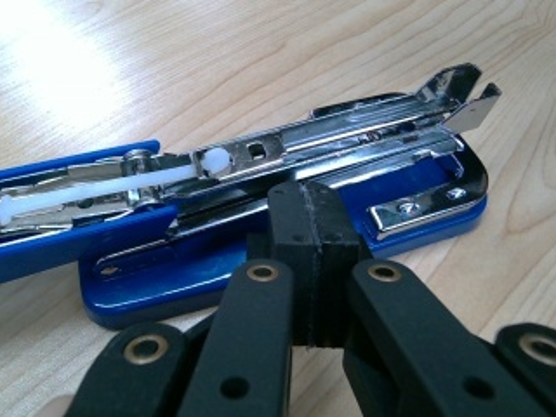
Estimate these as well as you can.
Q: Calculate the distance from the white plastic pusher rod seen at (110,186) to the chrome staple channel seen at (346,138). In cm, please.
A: 6.7 cm
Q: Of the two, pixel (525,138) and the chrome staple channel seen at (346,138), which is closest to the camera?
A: the chrome staple channel seen at (346,138)
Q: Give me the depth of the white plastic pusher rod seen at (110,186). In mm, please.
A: 93 mm
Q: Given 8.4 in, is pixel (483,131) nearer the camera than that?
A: yes
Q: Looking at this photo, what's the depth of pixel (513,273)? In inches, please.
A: 4.9 in
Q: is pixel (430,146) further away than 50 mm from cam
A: yes
